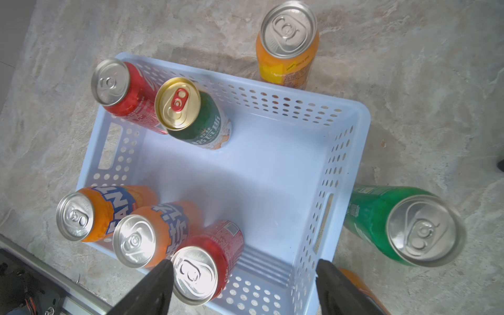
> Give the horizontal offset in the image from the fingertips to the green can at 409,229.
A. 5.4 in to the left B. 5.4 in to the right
B. 5.4 in to the right
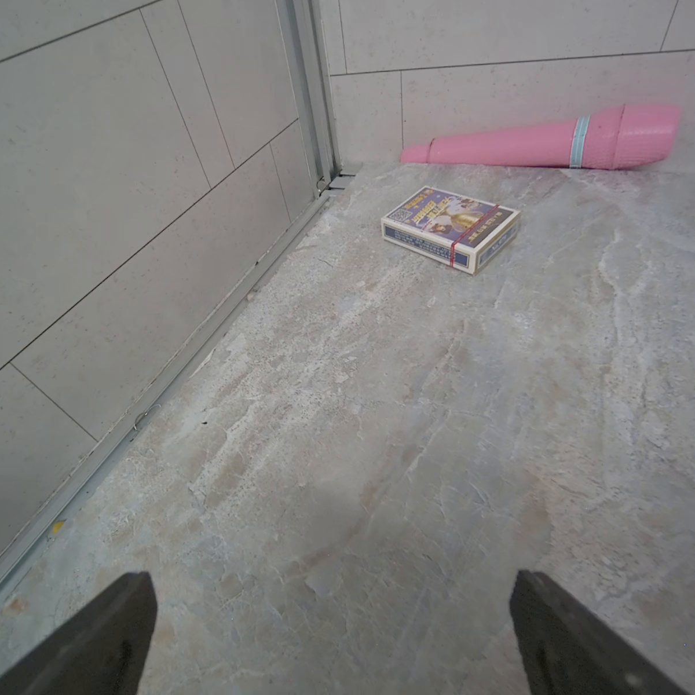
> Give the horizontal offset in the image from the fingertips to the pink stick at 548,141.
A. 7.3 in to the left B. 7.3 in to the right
B. 7.3 in to the right
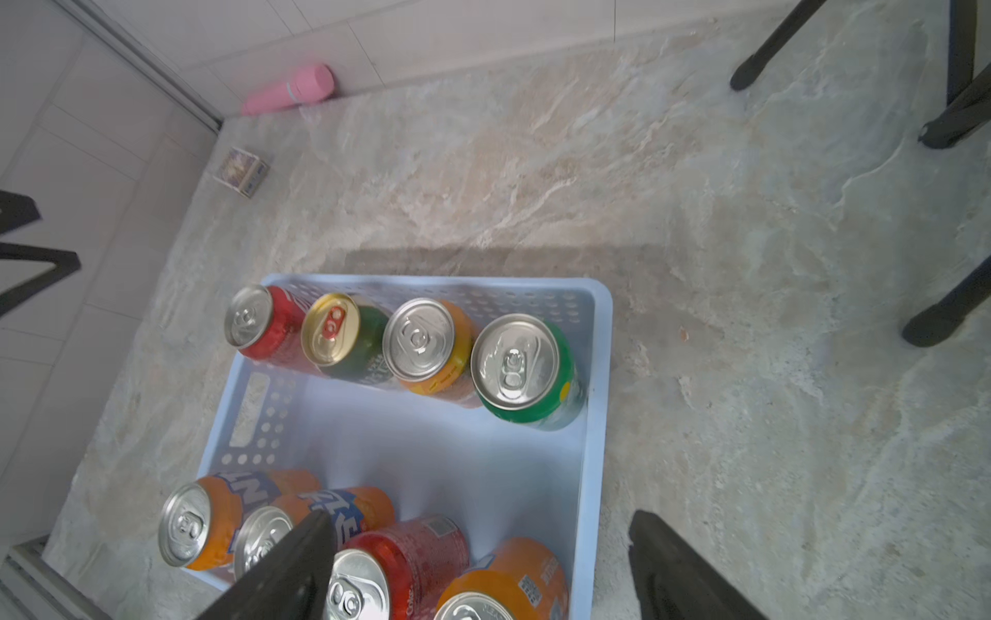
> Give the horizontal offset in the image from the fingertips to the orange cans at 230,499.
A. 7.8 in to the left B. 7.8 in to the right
A. 7.8 in to the left
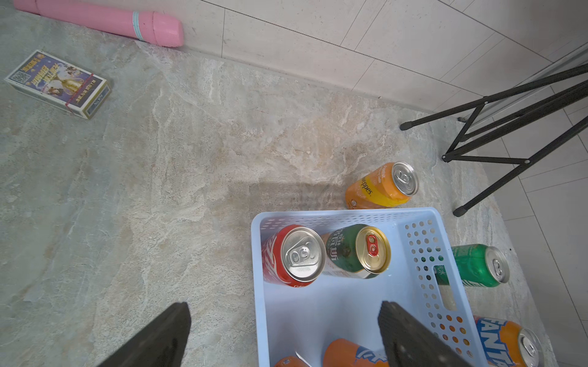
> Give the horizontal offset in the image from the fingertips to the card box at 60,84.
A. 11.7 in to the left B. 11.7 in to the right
A. 11.7 in to the left
